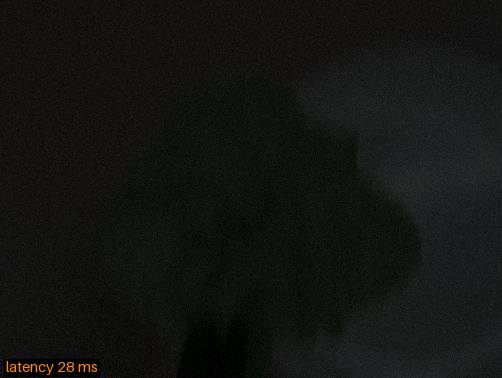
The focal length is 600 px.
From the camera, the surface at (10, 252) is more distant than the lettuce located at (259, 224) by 0.18m.
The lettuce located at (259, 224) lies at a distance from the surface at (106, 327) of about 0.21m.
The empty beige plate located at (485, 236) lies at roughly 0.34m from the camera.
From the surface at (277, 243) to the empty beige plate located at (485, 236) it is 0.22m.
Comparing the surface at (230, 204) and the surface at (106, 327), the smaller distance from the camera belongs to the surface at (230, 204).
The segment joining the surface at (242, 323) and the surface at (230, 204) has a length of 0.03m.
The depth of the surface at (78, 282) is 0.34m.
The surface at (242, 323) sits 0.15m from the camera.
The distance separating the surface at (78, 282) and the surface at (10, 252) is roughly 0.04m.
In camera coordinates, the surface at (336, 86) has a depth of 0.33m.
